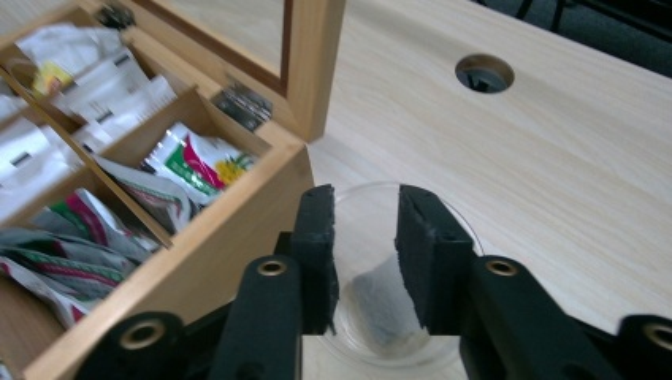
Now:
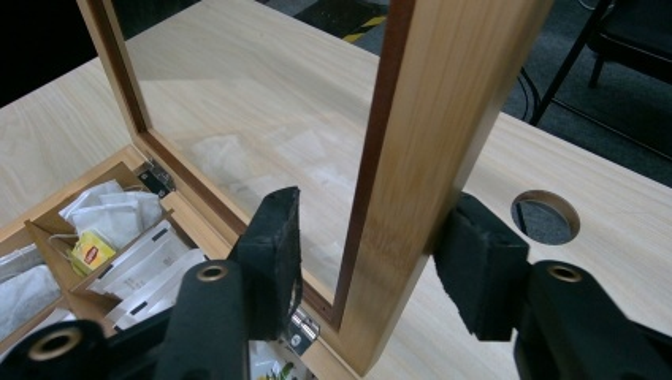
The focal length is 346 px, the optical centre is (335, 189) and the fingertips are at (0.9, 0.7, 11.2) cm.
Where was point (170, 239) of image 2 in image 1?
[132, 68]
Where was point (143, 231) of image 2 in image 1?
[105, 58]
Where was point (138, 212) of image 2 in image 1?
[99, 47]
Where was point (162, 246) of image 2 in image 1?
[124, 73]
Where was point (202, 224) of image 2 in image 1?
[165, 51]
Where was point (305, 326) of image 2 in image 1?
[260, 113]
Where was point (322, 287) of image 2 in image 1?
[269, 65]
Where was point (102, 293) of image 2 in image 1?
[68, 114]
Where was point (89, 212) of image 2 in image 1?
[48, 45]
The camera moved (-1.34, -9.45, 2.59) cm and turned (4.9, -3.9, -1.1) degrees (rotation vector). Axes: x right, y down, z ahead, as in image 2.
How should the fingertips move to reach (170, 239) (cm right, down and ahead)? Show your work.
Same point in image 1: (132, 68)
Lens distortion: small
With the camera's turn undone = (132, 68) rotated by (-4.9, 3.9, 1.1) degrees = (169, 101)
Disparity in y = 101 - 239 = -138 px
Pixels from centre = 101 - 189 = -88 px
Depth = (focal length * move down - pixels from centre * move ahead) / disparity = (346 * (-9.45) - (-88) * 2.59) / (-138) = (-3269.7 - (-227.92)) / (-138) = -3041.78 / (-138) = 22.0 cm
Right of the camera = (x - centre x) * depth / focal length = (170 - 335) * 22.0 / 346 = -10.5 cm
Down from the camera = (y - centre y) * depth / focal length = (239 - 189) * 22.0 / 346 = 3.2 cm
From the fingertips = (right, down, depth) - fingertips = (-10.5, 3.2, 22.0) - (0.9, 0.7, 11.2) = (-11.4, 2.5, 10.8) cm
Between the fingers? no
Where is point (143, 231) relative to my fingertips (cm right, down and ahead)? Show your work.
Same point in image 1: (105, 58)
Lens distortion: small
With the camera's turn undone = (105, 58) rotated by (-4.9, 3.9, 1.1) degrees = (145, 92)
Disparity in y = 92 - 231 = -139 px
Pixels from centre = 92 - 189 = -97 px
Depth = (focal length * move down - pixels from centre * move ahead) / disparity = (346 * (-9.45) - (-97) * 2.59) / (-139) = (-3269.7 - (-251.23)) / (-139) = -3018.47 / (-139) = 21.7 cm
Right of the camera = (x - centre x) * depth / focal length = (143 - 335) * 21.7 / 346 = -12.0 cm
Down from the camera = (y - centre y) * depth / focal length = (231 - 189) * 21.7 / 346 = 2.6 cm
From the fingertips = (right, down, depth) - fingertips = (-12.0, 2.6, 21.7) - (0.9, 0.7, 11.2) = (-12.9, 1.9, 10.5) cm
Between the fingers? no
